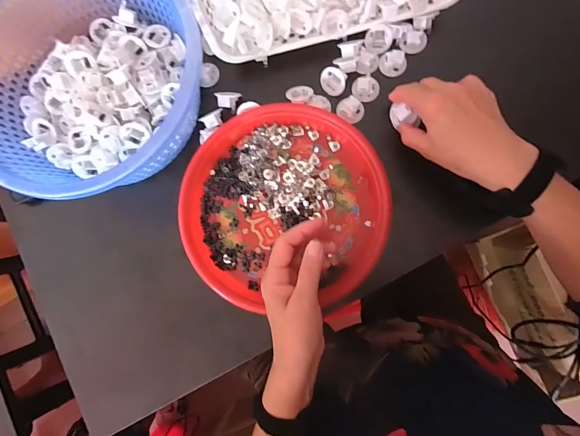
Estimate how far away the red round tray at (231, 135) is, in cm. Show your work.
Edge pixels: (177, 207), (391, 207)
Actual size ~ 25.3 cm
Size in the image = 391 - 177 = 214 px
Focal length ~ 330 px
Depth = focal length * actual size / size in the image = 330 * 25.3 / 214 = 39.0 cm
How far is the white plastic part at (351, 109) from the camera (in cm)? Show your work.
Edge pixels: (339, 101), (362, 118)
Actual size ~ 3.5 cm
Size in the image = sqrt((362 - 339)**2 + (118 - 101)**2) = 29 px
Depth = focal length * actual size / size in the image = 330 * 3.5 / 29 = 39.8 cm
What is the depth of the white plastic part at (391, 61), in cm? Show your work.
Edge pixels: (378, 63), (407, 63)
Actual size ~ 3.6 cm
Size in the image = 407 - 378 = 29 px
Depth = focal length * actual size / size in the image = 330 * 3.6 / 29 = 41.0 cm
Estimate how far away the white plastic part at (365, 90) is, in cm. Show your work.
Edge pixels: (351, 89), (379, 89)
Actual size ~ 3.5 cm
Size in the image = 379 - 351 = 28 px
Depth = focal length * actual size / size in the image = 330 * 3.5 / 28 = 41.2 cm
